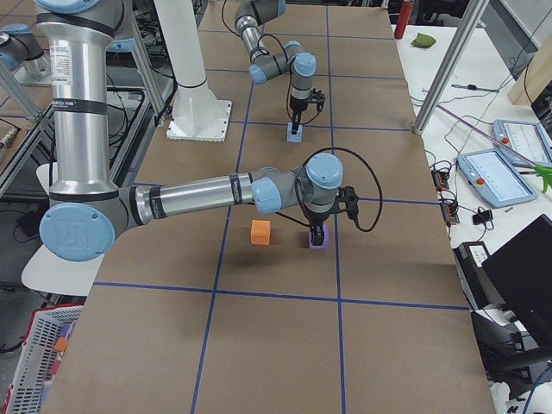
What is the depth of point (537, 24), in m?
3.175
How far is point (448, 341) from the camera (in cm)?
93.4
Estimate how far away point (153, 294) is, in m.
1.016
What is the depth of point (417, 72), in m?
1.888
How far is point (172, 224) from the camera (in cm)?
116.4
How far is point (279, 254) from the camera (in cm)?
109.3
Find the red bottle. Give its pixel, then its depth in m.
(404, 18), 1.986 m
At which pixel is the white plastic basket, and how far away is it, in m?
(31, 378), 1.491 m
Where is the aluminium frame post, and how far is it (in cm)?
(472, 20), 101.9 cm
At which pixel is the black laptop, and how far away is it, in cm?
(521, 270), 86.5 cm
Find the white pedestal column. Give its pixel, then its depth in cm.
(197, 113), 136.4 cm
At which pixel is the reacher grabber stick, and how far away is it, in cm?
(545, 171), 134.6 cm
